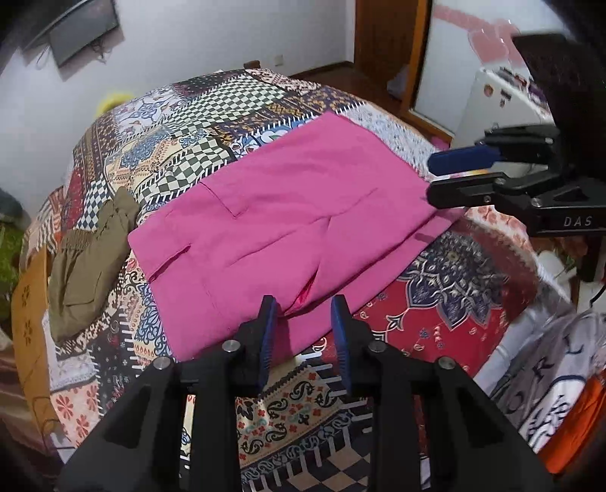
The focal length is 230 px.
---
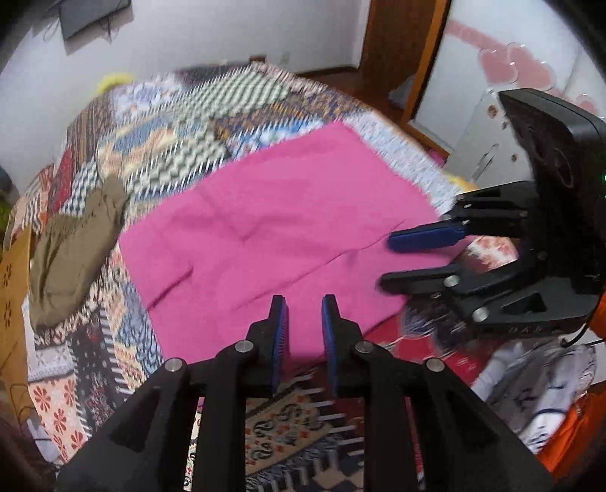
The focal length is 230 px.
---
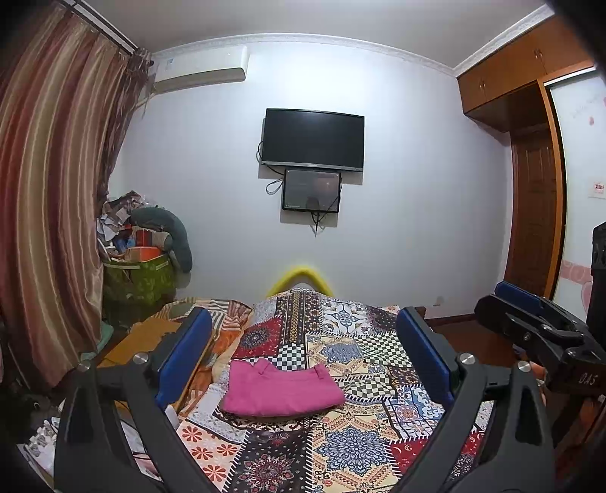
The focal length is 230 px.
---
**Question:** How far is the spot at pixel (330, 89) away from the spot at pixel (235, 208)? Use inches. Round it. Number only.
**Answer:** 47

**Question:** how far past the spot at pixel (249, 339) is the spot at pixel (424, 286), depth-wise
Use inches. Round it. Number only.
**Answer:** 41

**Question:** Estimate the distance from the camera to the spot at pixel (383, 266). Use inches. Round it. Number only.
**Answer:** 70

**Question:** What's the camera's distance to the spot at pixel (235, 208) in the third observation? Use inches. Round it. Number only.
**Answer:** 65

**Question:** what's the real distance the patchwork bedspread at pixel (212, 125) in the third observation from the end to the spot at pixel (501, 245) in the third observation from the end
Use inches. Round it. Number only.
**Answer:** 20

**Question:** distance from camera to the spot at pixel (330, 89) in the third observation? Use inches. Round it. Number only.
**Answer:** 60

